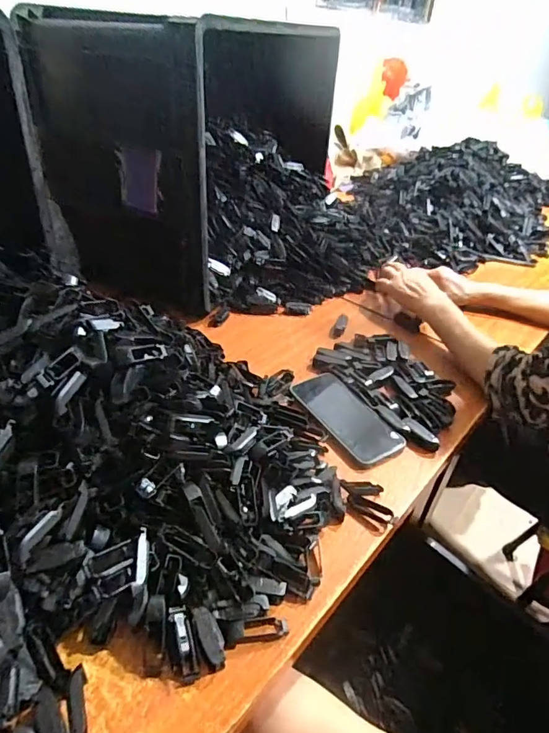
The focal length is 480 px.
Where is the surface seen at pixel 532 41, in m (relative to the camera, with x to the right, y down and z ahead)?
(0.984, -1.239, 1.814)

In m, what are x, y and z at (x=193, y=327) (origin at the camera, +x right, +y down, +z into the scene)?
(-0.134, -0.064, 0.785)

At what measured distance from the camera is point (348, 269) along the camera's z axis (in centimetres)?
97.0

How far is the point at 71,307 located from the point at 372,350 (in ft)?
1.532

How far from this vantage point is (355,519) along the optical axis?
0.512 metres

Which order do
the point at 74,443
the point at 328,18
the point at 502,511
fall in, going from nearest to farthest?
the point at 74,443
the point at 502,511
the point at 328,18

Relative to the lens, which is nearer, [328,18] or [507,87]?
[328,18]

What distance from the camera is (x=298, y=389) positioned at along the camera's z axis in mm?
671

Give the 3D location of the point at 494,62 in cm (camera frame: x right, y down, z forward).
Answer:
(86.7, -119.6, 187.3)

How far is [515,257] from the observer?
1150mm

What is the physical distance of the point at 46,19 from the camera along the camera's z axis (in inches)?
27.49

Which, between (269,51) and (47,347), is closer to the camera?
(47,347)

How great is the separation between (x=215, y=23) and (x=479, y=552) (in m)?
1.226

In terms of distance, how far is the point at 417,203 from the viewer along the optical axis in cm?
128.3

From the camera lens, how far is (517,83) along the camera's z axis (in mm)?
1893

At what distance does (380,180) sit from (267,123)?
0.531 m

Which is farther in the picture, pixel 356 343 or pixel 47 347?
pixel 356 343

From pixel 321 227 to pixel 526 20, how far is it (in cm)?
155.2

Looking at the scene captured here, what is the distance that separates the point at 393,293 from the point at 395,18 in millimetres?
1370

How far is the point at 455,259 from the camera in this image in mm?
1093

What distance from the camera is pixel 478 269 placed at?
1.091 m

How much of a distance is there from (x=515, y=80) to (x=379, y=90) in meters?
0.605

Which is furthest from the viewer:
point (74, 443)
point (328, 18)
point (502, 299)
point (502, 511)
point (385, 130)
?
point (385, 130)
